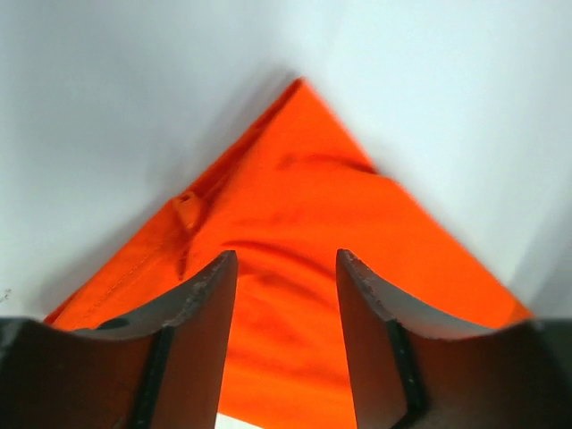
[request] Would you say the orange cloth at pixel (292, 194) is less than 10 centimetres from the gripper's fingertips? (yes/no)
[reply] yes
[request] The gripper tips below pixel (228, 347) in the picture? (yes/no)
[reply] no
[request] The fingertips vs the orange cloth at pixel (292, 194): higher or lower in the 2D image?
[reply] lower
